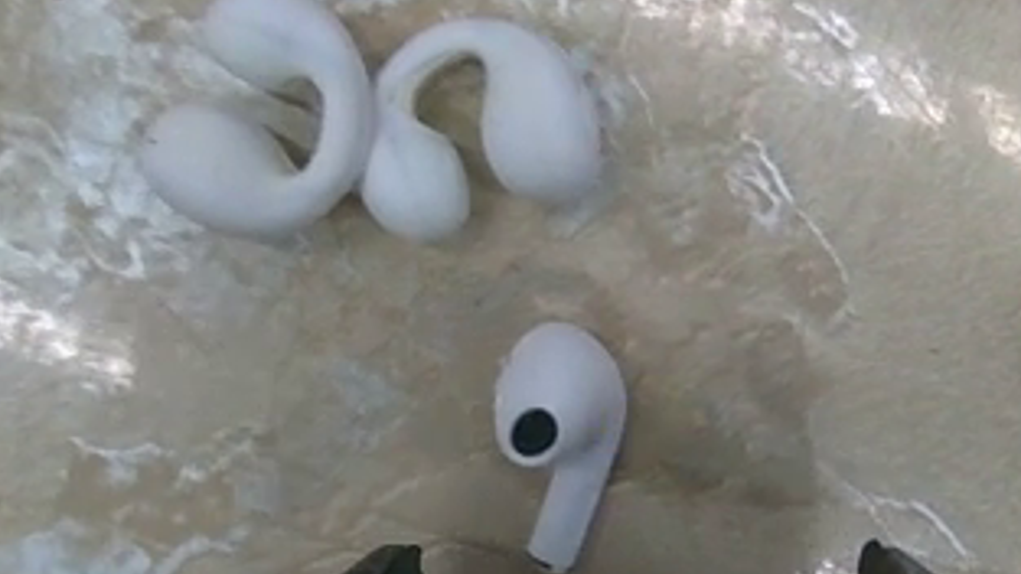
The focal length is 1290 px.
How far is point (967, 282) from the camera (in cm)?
16.1
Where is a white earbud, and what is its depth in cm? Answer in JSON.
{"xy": [565, 386], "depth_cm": 14.8}
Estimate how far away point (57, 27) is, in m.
0.145
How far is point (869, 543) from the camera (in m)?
0.152
